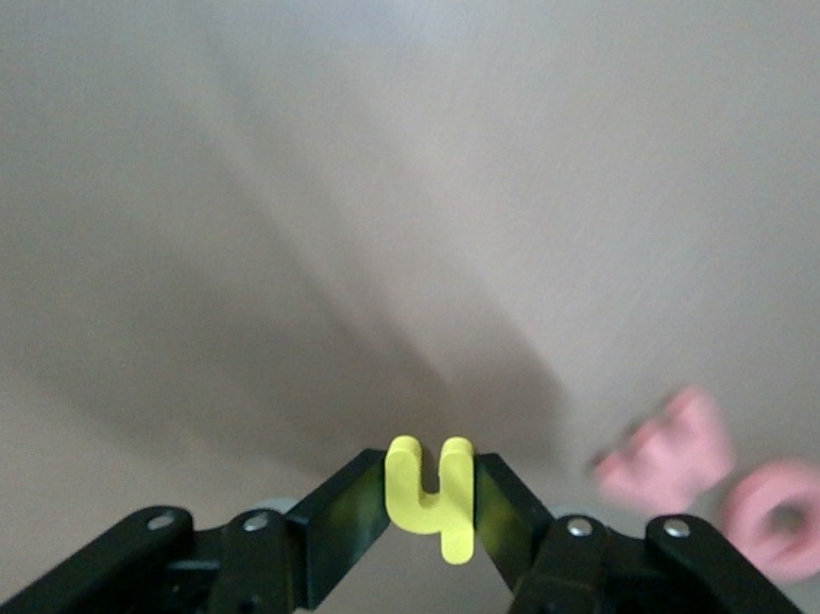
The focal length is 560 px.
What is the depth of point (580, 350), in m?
0.159
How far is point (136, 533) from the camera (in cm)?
9.9
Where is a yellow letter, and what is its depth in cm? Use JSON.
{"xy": [420, 512], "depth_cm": 14.2}
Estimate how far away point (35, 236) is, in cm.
15.1
